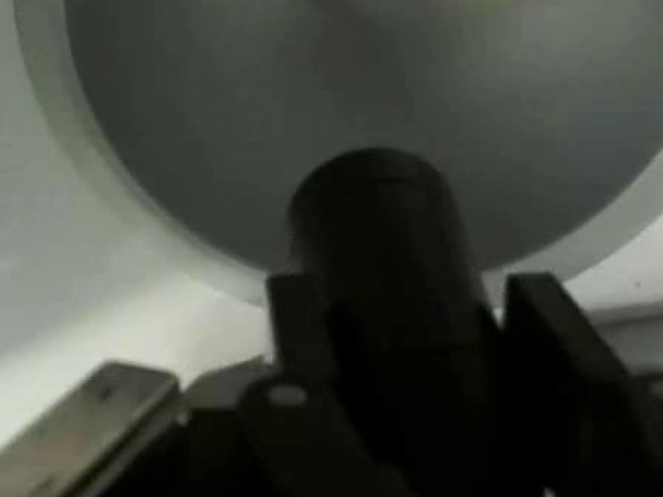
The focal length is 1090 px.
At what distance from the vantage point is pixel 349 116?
27.0 centimetres

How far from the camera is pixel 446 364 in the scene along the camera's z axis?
150 mm

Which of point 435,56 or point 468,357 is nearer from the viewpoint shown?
point 468,357

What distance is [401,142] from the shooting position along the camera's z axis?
270 millimetres

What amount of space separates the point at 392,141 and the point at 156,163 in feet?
0.193

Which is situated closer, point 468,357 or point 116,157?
point 468,357

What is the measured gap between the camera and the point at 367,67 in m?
0.272

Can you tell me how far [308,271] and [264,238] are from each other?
0.300 ft

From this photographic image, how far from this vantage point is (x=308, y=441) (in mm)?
115

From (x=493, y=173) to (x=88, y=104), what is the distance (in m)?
0.098

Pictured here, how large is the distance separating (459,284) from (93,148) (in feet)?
0.381

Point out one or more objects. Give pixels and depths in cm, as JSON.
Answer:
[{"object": "bottle", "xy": [385, 249], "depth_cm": 16.6}]

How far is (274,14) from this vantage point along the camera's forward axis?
0.264 meters

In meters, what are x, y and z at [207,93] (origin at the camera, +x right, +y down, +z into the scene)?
(-0.030, -0.037, 0.257)

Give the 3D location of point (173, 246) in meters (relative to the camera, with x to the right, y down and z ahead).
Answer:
(-0.038, -0.001, 0.260)

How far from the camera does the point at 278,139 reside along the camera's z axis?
0.867ft

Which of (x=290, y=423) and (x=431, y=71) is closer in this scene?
(x=290, y=423)

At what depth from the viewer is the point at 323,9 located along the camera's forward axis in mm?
268
